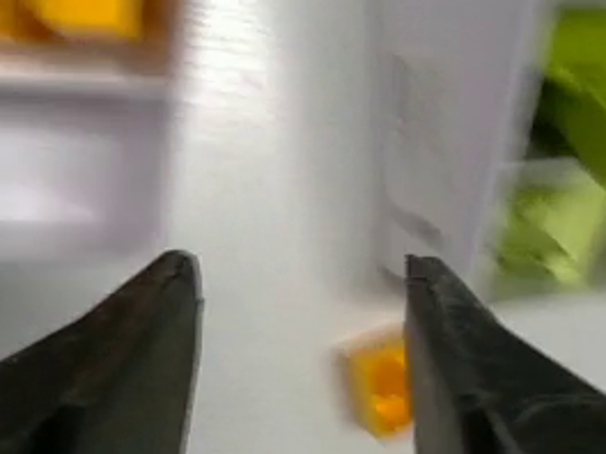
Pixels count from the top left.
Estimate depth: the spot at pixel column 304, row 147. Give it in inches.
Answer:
13.2 inches
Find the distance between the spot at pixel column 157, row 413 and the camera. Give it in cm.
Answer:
13.8 centimetres
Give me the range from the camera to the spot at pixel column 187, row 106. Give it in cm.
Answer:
31.9 centimetres
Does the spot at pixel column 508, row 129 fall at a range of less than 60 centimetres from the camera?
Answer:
Yes
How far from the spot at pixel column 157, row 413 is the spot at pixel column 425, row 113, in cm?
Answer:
18.7 centimetres
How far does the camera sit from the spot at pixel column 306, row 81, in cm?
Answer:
33.3 centimetres
